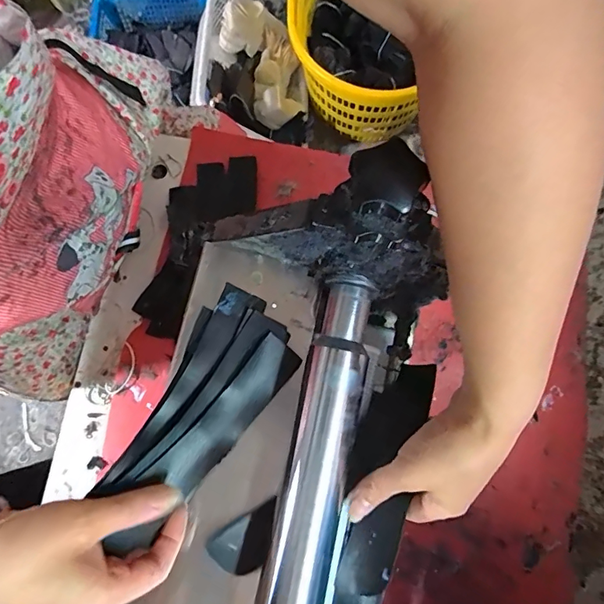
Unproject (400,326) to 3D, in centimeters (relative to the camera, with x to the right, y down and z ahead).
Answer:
(8.1, 2.0, 36.8)

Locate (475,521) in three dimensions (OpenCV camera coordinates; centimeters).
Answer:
(18.3, 23.2, 47.1)

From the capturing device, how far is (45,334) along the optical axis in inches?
17.92

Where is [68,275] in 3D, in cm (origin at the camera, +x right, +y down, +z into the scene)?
(-21.3, -2.4, 40.7)

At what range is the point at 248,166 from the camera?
56.5 centimetres

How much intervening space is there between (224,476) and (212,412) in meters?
0.117

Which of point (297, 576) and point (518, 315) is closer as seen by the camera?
point (518, 315)

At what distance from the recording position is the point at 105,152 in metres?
0.404

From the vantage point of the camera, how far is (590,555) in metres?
0.719

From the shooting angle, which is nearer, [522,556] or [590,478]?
[522,556]

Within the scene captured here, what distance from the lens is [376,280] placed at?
0.300 metres

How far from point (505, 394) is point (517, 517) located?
34.5cm

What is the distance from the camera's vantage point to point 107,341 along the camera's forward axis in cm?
53.3

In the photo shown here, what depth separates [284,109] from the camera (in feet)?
4.289

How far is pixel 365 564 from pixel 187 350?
0.204 meters

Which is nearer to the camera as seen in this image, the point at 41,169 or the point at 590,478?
the point at 41,169

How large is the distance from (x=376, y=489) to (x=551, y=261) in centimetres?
17.9

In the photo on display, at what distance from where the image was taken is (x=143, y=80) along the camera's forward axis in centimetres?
53.2

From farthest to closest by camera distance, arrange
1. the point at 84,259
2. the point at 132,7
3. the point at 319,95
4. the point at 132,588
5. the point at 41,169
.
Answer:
1. the point at 132,7
2. the point at 319,95
3. the point at 84,259
4. the point at 41,169
5. the point at 132,588

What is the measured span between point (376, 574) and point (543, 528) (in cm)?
27.1

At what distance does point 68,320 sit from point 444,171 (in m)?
0.431

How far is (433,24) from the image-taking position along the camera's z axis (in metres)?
0.152

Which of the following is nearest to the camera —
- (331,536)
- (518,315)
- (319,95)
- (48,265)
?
(518,315)
